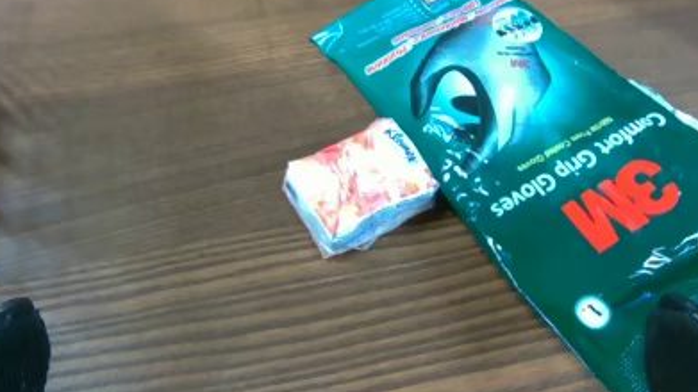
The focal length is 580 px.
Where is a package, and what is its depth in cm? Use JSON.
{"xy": [359, 186], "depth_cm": 30.6}
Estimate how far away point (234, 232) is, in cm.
31.7
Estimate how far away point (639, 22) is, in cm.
44.6
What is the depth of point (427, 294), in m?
0.303
